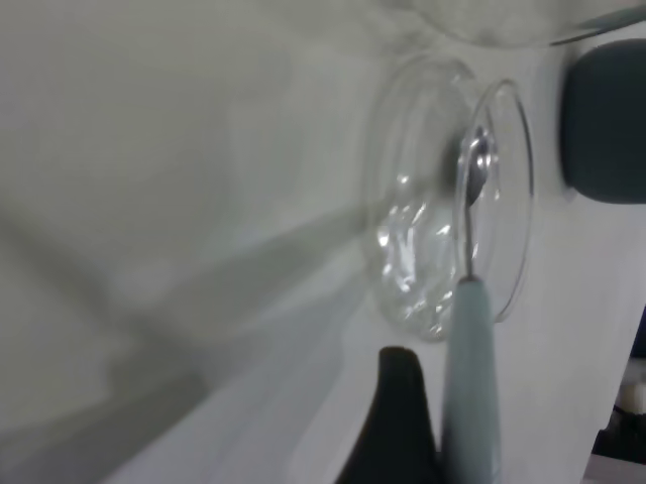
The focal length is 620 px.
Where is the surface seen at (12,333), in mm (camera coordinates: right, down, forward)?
(-47, 12, 92)

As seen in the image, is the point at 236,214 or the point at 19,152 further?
the point at 236,214

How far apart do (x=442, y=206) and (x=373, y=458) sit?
0.477ft

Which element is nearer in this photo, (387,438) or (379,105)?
(387,438)

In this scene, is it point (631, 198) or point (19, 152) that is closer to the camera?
point (19, 152)

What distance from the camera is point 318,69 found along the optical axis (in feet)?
0.507

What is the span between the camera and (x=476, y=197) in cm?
25.1

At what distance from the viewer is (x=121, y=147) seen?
107 mm

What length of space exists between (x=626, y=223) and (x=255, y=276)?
0.547 metres

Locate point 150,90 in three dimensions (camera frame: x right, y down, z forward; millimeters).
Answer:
(-32, -29, 112)

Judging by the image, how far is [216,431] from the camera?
0.131 meters

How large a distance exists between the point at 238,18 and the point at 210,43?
0.035 ft

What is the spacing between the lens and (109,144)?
0.344 feet

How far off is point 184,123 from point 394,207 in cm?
8.8

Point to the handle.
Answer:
(468,384)

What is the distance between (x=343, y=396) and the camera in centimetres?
10.4

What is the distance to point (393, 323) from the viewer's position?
7.75 inches

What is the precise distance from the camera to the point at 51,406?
0.098 m
